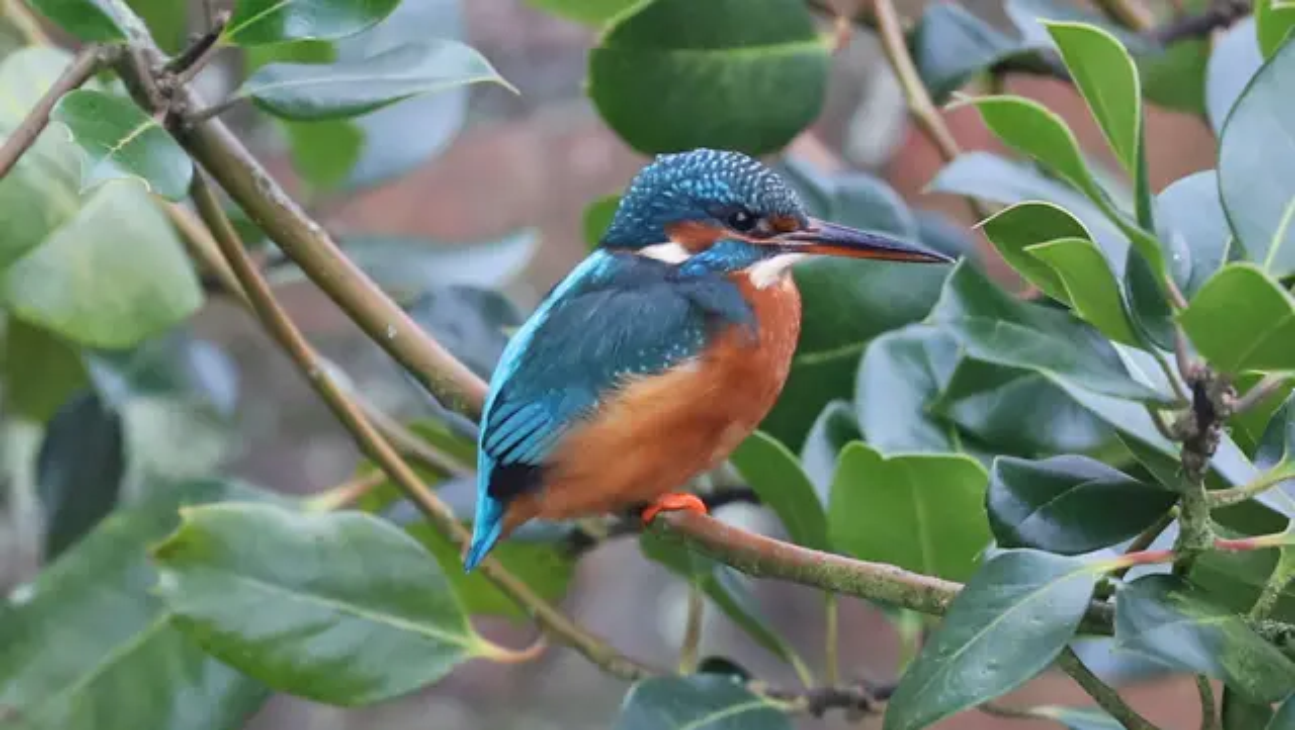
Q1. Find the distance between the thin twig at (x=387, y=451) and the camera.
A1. approx. 533 millimetres

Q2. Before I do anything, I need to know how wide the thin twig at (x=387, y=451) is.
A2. approx. 5 millimetres

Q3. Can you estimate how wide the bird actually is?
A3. approx. 52 millimetres

